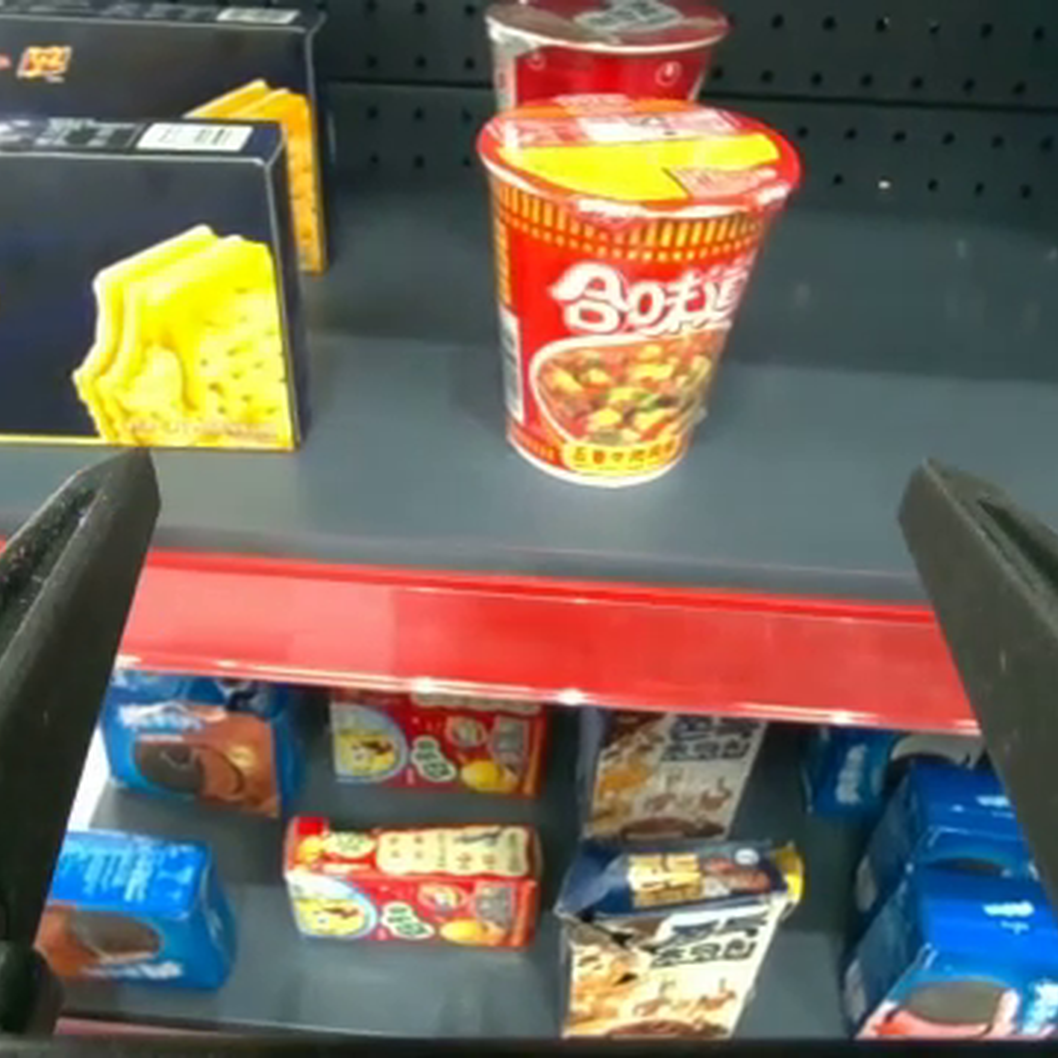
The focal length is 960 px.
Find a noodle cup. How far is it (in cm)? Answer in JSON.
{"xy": [645, 186], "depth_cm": 25.0}
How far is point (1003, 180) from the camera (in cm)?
47.7
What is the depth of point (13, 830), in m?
0.085
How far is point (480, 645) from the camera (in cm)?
29.7
